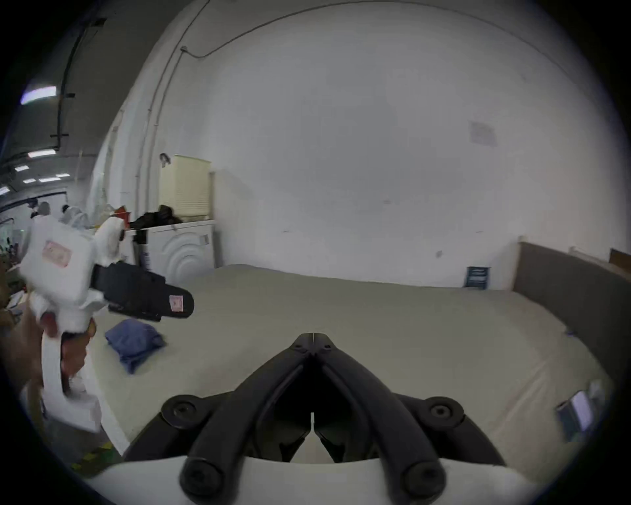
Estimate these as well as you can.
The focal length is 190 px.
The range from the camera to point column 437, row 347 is 44.4 cm.
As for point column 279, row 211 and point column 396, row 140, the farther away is point column 279, row 211.
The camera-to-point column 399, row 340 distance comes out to 50.8 cm.
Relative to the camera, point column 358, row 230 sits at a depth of 108.7 cm.
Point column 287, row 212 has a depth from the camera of 121.9 cm.
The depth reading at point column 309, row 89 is 100.4 cm.
